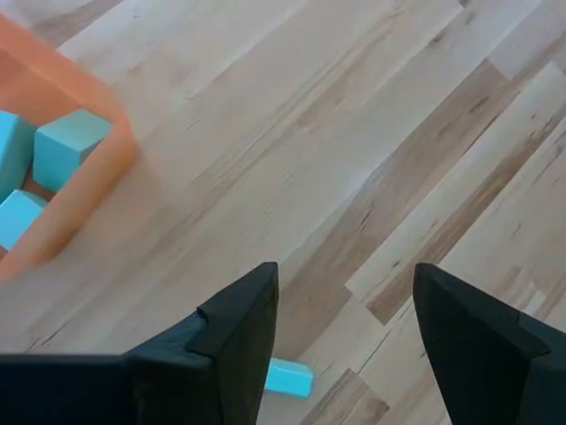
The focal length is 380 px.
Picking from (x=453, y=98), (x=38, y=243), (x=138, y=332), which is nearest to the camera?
(x=38, y=243)

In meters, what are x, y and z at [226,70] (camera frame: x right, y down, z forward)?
(-0.042, -0.109, 0.298)

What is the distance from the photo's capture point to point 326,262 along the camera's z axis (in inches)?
11.24

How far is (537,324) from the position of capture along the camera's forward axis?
0.221 ft

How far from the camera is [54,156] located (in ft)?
0.839

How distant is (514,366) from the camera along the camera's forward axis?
0.060 m

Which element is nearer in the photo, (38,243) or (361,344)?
(38,243)

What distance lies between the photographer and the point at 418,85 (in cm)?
31.1

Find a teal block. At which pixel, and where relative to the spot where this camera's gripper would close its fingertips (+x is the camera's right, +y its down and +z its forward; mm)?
[289,379], offset (-16, 87, 136)

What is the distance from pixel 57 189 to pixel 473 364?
0.277 meters

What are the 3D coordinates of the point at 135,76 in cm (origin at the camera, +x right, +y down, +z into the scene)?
(-10.8, -10.0, 29.1)

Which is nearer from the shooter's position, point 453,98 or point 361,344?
point 361,344

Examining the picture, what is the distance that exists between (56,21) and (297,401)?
1.064 feet

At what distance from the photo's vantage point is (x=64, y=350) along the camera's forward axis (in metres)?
0.263

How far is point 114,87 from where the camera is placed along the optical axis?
11.36 inches

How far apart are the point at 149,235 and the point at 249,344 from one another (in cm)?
22.2

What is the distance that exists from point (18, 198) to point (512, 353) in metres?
0.270

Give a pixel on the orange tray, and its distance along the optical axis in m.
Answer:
(79, 201), 0.248 m

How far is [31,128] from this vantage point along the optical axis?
262 mm
